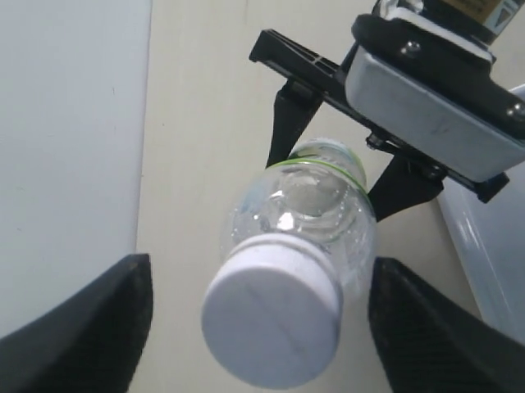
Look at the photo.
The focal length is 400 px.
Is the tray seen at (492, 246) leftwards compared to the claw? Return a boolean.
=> False
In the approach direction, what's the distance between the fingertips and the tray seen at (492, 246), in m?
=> 0.138 metres
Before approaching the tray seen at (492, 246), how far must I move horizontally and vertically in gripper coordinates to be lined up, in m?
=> Right: 0.153 metres, down: 0.066 metres
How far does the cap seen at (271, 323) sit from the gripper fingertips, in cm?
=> 1.9 centimetres
